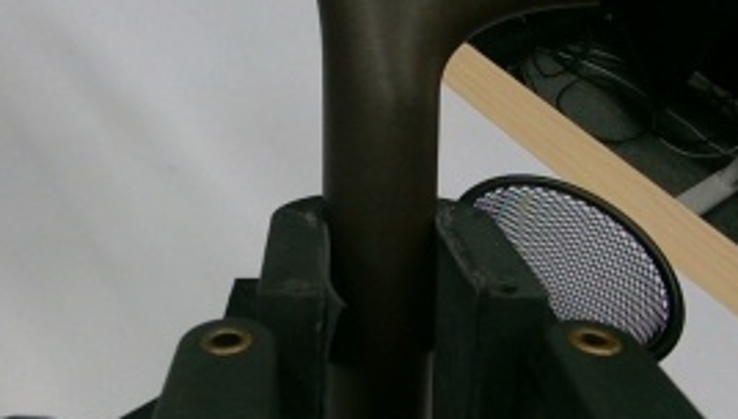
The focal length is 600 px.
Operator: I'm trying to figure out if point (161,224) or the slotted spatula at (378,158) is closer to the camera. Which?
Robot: That would be the slotted spatula at (378,158).
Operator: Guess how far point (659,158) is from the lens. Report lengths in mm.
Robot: Around 1704 mm.
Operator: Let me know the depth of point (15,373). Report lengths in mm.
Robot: Around 243 mm.
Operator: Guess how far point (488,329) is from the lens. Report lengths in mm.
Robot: Its depth is about 73 mm.
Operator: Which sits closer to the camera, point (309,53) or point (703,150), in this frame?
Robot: Should be point (309,53).
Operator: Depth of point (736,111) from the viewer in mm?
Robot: Its depth is about 1872 mm.
